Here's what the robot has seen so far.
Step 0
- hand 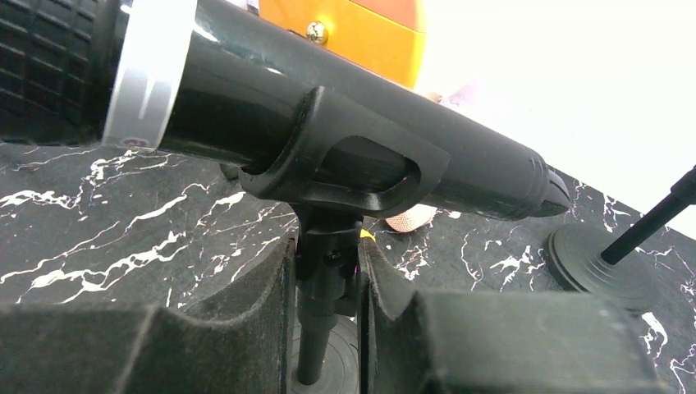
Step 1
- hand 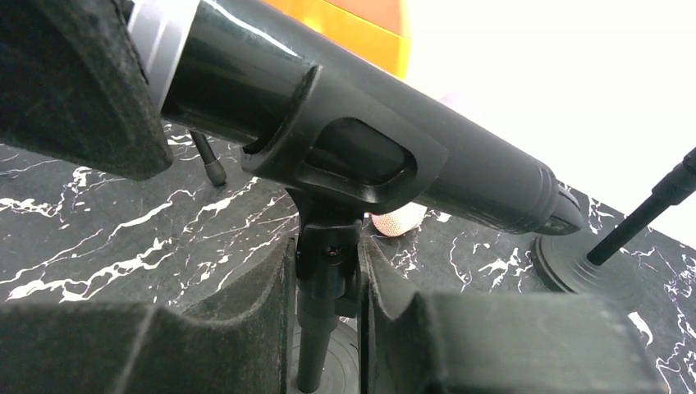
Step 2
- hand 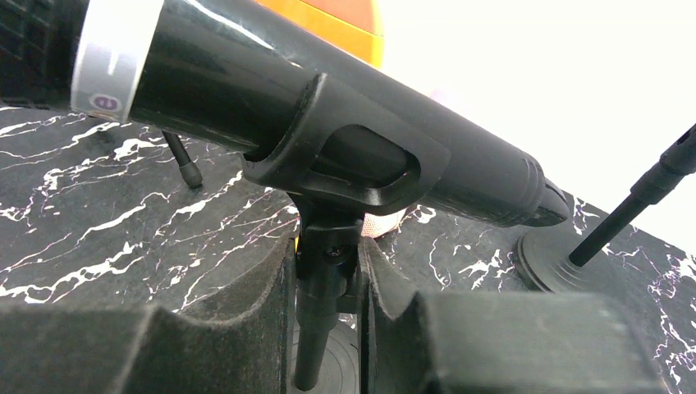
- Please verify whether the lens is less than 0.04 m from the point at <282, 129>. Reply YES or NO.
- NO
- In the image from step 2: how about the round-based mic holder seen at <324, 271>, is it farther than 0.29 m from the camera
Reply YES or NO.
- NO
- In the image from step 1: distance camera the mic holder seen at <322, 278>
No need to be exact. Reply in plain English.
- The range from the camera to the mic holder seen at <322, 278> is 0.13 m.
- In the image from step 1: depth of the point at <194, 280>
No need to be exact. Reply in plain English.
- The z-distance from the camera to the point at <194, 280> is 0.30 m.
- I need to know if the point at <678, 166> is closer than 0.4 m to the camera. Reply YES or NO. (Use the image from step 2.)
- YES
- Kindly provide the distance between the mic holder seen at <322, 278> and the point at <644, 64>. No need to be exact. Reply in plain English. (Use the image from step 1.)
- The direct distance between the mic holder seen at <322, 278> and the point at <644, 64> works out to 0.49 m.
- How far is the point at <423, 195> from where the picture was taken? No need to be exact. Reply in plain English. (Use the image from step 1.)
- The range from the camera to the point at <423, 195> is 0.11 m.
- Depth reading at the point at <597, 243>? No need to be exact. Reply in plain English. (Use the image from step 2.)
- Measured from the camera, the point at <597, 243> is 0.34 m away.
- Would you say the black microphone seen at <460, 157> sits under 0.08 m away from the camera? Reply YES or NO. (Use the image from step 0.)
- NO
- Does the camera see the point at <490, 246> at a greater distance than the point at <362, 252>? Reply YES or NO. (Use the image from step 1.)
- YES
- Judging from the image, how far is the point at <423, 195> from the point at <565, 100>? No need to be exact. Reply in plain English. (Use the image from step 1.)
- The distance separating the point at <423, 195> and the point at <565, 100> is roughly 0.47 m.
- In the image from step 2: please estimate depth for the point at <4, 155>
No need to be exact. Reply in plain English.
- The estimated depth of the point at <4, 155> from the camera is 0.37 m.
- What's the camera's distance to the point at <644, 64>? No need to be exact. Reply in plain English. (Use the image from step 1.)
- Measured from the camera, the point at <644, 64> is 0.41 m away.
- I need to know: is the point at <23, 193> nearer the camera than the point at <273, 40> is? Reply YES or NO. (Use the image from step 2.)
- NO
